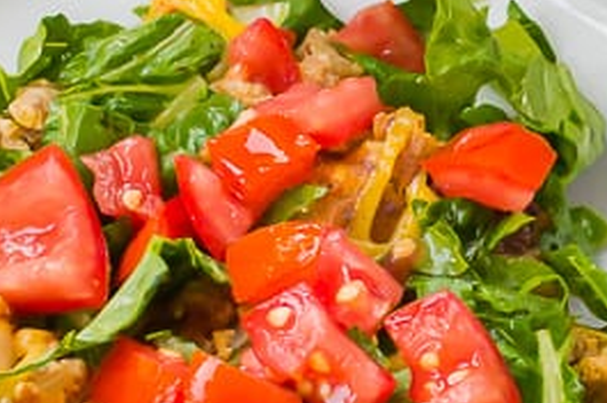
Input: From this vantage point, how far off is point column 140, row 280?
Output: 71.5 centimeters
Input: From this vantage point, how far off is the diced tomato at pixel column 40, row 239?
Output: 72.2 centimeters
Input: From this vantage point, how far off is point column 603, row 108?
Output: 77.7 centimeters
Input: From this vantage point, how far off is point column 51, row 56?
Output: 77.2 centimeters
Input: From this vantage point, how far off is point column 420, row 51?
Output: 77.7 centimeters
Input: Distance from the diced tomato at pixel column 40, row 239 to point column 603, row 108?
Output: 12.5 centimeters
